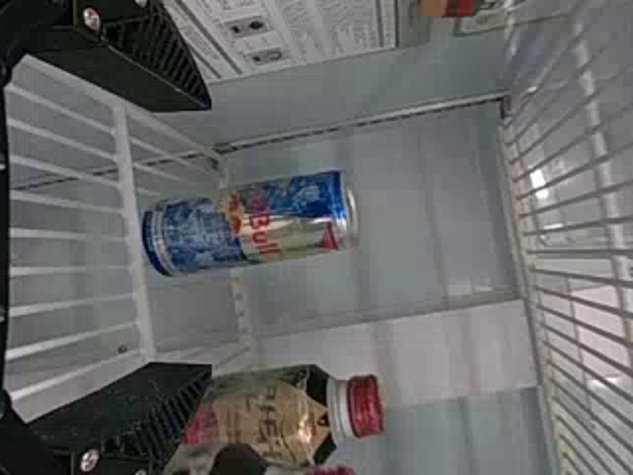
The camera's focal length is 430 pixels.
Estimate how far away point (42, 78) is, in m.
0.22
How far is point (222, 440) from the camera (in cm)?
25.8
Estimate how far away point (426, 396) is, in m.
0.41
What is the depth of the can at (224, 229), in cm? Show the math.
Real span ≈ 13.3 cm
Opposite edges: (145, 242), (354, 208)
Span in pixels = sqrt((354 - 145)^2 + (242 - 208)^2) = 212 px
Depth = focal length * real span / span in pixels = 430 * 13.3 / 212 = 27.0 cm
